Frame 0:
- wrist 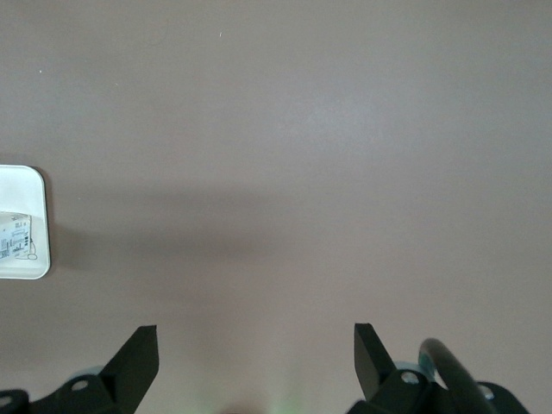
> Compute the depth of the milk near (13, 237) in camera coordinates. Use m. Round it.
Roughly 0.62 meters.
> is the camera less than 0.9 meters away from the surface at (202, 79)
Yes.
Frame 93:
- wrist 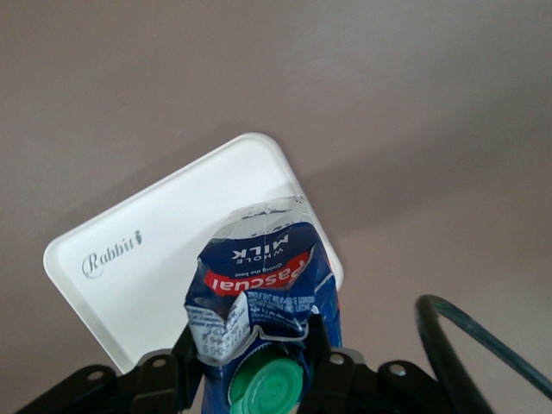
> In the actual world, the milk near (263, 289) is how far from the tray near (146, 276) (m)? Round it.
Roughly 0.30 meters.
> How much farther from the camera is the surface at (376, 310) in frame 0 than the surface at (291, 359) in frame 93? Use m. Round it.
0.52 meters.
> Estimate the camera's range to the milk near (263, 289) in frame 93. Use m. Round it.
Roughly 0.13 meters.
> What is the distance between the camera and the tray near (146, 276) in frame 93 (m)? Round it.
Roughly 0.39 meters.
